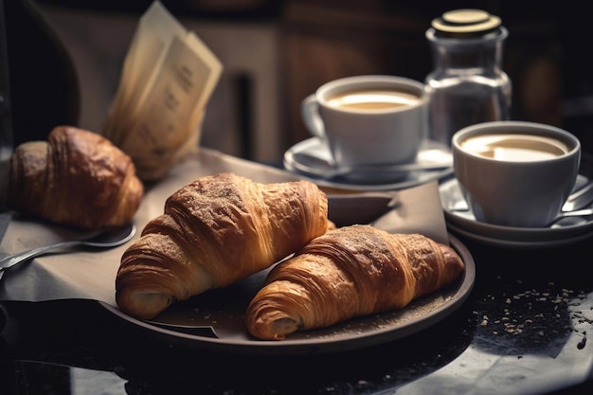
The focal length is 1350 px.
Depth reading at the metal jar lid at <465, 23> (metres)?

Measured from the camera, the metal jar lid at <465, 23> is 1.108 m away.

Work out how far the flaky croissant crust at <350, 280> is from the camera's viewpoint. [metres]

The flaky croissant crust at <350, 280> has a depth from the camera of 0.892 m.

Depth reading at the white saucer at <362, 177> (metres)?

In camera coordinates, the white saucer at <362, 177> has a depth of 1.120 m.

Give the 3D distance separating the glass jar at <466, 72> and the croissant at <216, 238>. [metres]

The actual distance between the glass jar at <466, 72> and the croissant at <216, 238> is close to 0.352 m.

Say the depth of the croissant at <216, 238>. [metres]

From where the picture was taken, the croissant at <216, 238> is about 0.897 m away.

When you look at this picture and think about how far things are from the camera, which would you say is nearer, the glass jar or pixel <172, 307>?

Of the two, the glass jar and pixel <172, 307>, the one nearest the camera is pixel <172, 307>.

